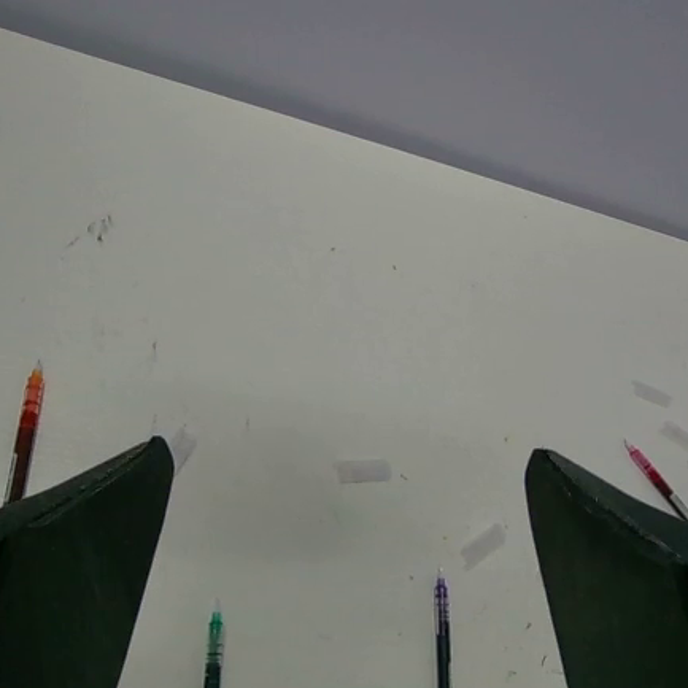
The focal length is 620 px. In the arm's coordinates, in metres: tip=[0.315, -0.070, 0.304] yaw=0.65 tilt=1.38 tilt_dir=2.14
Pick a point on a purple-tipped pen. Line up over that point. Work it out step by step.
Purple-tipped pen: at (440, 664)
Spot straight below the gripper: (179, 609)
Gap right in the image ≈ 0.183 m
Gap up in the image ≈ -0.025 m
Image right, in the arm's axes = (cos(yaw), sin(yaw)) = (cos(0.65), sin(0.65)) = (0.796, 0.605)
Image up, in the arm's axes = (-sin(yaw), cos(yaw)) = (-0.605, 0.796)
Move = gap right × image right + gap up × image up = 0.183 × (0.796, 0.605) + (-0.025) × (-0.605, 0.796) = (0.161, 0.091) m
New position = tip + move = (0.315, -0.070) + (0.161, 0.091) = (0.476, 0.021) m
Length of the move = √(0.161² + 0.091²) = 0.185 m
Already lined up (within 0.02 m)? 0.185 ≥ 0.02, so no
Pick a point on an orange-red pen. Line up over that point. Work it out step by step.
Orange-red pen: at (26, 432)
Spot straight below the gripper: (179, 609)
Gap right in the image ≈ -0.110 m
Gap up in the image ≈ 0.098 m
Image right, in the arm's axes = (cos(yaw), sin(yaw)) = (cos(0.65), sin(0.65)) = (0.796, 0.605)
Image up, in the arm's axes = (-sin(yaw), cos(yaw)) = (-0.605, 0.796)
Move = gap right × image right + gap up × image up = -0.110 × (0.796, 0.605) + 0.098 × (-0.605, 0.796) = (-0.147, 0.011) m
New position = tip + move = (0.315, -0.070) + (-0.147, 0.011) = (0.168, -0.059) m
Length of the move = √((-0.147)² + 0.011²) = 0.147 m
Already lined up (within 0.02 m)? 0.147 ≥ 0.02, so no
